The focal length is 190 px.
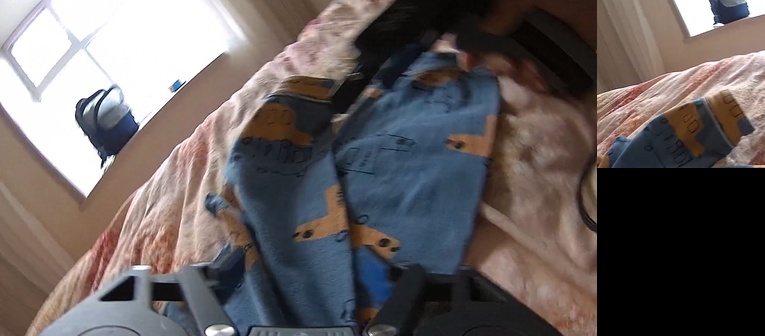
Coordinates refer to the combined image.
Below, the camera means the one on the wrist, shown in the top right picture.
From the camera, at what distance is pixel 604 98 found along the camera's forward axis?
69.3 cm

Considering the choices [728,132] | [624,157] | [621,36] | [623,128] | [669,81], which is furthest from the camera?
[621,36]

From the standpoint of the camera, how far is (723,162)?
20.3cm

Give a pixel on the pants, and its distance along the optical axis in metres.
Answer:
(673,143), 0.244 metres

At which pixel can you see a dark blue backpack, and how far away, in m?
(729, 3), 1.577 m

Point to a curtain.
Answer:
(609, 24)

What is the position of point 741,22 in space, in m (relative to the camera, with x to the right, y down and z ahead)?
(0.485, -0.526, 1.510)

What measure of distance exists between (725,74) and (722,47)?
1.348m

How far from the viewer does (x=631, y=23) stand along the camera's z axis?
6.189 feet

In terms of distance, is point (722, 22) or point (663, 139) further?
point (722, 22)

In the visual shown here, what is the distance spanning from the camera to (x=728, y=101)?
0.721ft

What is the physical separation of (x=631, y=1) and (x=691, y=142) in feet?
6.177

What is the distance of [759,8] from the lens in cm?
175.5

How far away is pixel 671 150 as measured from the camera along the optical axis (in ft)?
0.788

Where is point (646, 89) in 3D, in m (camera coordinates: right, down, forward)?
(-0.105, 0.016, 0.585)

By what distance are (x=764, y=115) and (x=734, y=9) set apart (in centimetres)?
158.8

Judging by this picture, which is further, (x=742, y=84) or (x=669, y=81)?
(x=669, y=81)

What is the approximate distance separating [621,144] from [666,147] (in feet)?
0.232

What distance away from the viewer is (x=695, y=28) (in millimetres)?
1886

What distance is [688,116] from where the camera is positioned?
0.245 meters
